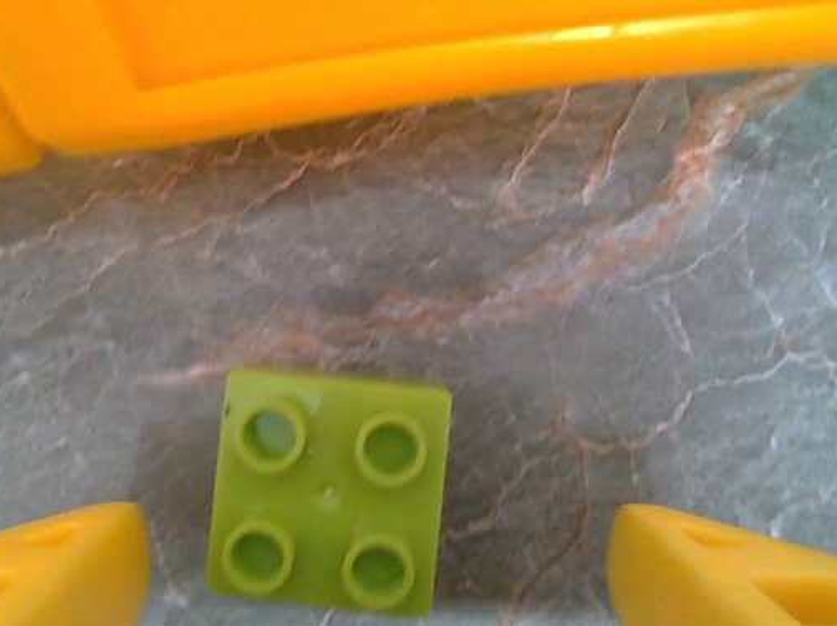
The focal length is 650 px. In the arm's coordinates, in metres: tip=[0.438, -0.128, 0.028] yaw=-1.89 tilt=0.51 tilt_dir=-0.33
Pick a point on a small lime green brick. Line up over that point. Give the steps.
Small lime green brick: pixel (330, 481)
Spot straight below the gripper: (376, 534)
Offset right in the image ≈ -0.006 m
Offset up in the image ≈ 0.009 m
Image right, in the arm's axes = (cos(yaw), sin(yaw)) = (cos(-1.89), sin(-1.89)) = (-0.314, -0.949)
Image up, in the arm's axes = (-sin(yaw), cos(yaw)) = (0.949, -0.314)
Move = offset right · image right + offset up · image up = -0.006 · (-0.314, -0.949) + 0.009 · (0.949, -0.314) = (0.010, 0.003) m
Goal = tip + move = (0.438, -0.128) + (0.010, 0.003) = (0.448, -0.125) m
Distance to move = √(0.010² + 0.003²) = 0.010 m
Already lined up (within 0.02 m)? 0.010 < 0.02, so yes
